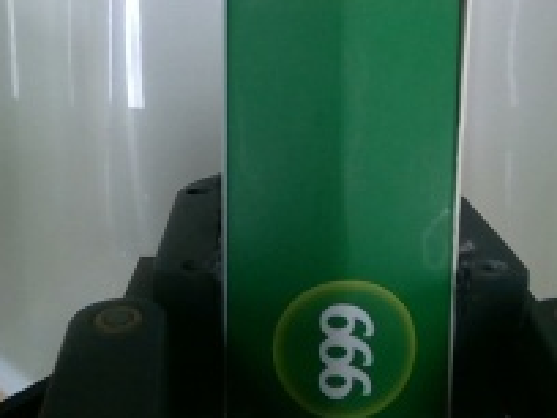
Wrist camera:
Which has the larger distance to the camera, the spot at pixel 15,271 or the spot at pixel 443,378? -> spot at pixel 15,271
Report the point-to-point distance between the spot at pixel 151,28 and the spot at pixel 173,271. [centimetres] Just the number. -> 21.5
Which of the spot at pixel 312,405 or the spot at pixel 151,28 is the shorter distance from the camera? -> spot at pixel 312,405
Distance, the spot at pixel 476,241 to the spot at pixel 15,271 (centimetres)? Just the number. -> 13.2
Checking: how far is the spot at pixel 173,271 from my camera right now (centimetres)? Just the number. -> 8.3
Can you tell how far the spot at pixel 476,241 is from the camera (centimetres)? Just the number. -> 9.1
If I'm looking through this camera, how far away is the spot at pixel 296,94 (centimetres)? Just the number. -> 7.1
